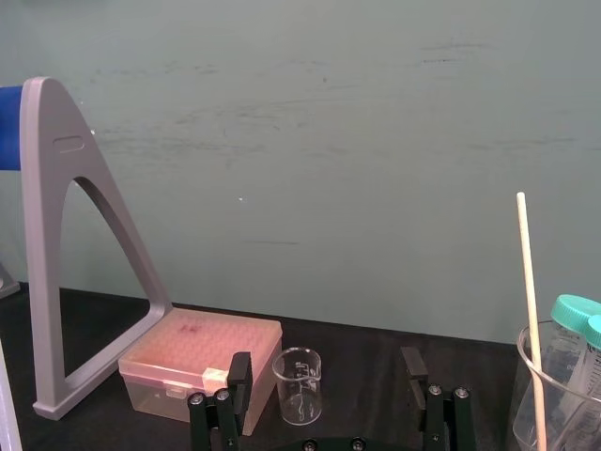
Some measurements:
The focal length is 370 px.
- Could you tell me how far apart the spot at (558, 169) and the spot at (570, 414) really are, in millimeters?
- Roughly 446 millimeters in a straight line.
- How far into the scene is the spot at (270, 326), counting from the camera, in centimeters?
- 33.7 centimeters.
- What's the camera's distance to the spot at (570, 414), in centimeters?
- I'd estimate 21.6 centimeters.
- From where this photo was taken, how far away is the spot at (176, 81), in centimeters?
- I'd say 66.5 centimeters.
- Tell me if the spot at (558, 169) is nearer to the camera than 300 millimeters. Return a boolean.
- false
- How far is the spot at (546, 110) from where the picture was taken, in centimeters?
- Its depth is about 52.6 centimeters.
